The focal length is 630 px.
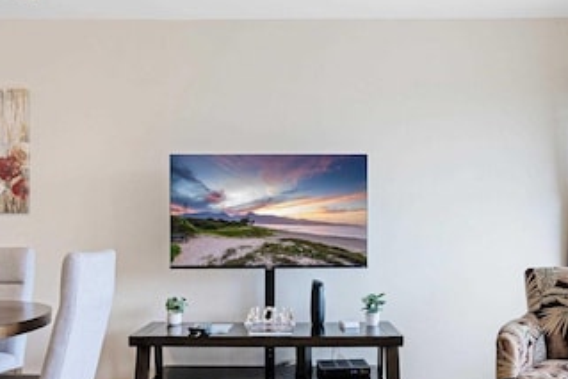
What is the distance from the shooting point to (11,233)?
389 cm

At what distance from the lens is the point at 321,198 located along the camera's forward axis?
11.6 ft

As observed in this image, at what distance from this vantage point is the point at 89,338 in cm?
232

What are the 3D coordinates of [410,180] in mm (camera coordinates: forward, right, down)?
(3846, 780, -49)

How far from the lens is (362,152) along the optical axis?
386 centimetres

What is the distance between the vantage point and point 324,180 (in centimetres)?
354

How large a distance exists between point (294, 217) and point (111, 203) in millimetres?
1169

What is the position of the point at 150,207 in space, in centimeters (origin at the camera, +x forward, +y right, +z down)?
(389, -81, 12)

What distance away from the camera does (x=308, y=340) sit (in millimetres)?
3159

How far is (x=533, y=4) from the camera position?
12.1 ft

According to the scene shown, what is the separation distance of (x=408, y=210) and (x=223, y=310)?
129 centimetres

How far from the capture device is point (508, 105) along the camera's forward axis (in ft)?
12.7

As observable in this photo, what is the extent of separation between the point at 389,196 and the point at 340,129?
0.51m

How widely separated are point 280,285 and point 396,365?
3.09ft

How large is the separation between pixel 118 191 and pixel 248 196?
0.88 meters

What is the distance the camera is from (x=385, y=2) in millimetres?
3657

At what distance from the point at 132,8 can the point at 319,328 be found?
7.04 ft

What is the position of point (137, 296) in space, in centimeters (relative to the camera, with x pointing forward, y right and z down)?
(384, -89, 66)
